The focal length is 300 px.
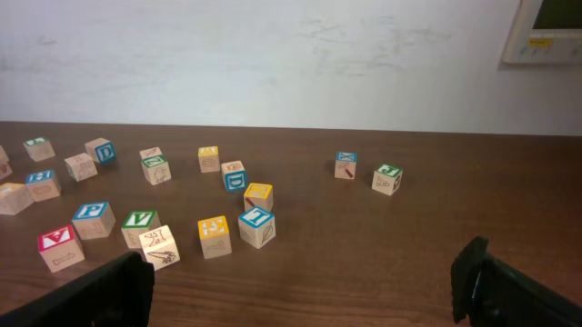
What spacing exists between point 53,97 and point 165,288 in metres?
0.61

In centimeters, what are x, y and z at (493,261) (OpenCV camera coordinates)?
(5.6, 2.7, 7.9)

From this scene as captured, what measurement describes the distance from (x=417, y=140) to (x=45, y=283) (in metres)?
0.61

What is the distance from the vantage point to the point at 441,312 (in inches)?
10.46

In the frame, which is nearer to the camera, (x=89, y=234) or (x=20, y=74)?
(x=89, y=234)

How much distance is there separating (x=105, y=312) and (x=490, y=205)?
0.46 meters

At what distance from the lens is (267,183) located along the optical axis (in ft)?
1.50

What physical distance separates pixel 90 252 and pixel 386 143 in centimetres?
50.2

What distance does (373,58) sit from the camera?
56.4cm

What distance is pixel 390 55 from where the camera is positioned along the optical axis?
55.9 cm

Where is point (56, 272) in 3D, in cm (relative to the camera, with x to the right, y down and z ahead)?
(-24.5, 11.6, 30.9)

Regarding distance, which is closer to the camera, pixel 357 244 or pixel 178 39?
pixel 357 244

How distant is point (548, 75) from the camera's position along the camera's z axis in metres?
0.55

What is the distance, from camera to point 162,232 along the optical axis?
31.5cm

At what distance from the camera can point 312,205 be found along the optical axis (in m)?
0.41

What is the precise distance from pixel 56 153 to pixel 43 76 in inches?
8.35

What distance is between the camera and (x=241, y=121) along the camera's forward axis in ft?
2.14

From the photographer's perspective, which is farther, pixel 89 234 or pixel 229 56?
pixel 229 56

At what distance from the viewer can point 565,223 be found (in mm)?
371

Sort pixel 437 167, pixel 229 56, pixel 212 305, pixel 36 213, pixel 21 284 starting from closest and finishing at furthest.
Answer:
pixel 212 305
pixel 21 284
pixel 36 213
pixel 437 167
pixel 229 56

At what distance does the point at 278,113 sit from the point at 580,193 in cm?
51.6

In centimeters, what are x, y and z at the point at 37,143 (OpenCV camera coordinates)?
(-44.2, -3.4, 51.5)

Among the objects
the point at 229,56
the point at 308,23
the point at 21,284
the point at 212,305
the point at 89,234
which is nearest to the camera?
the point at 212,305
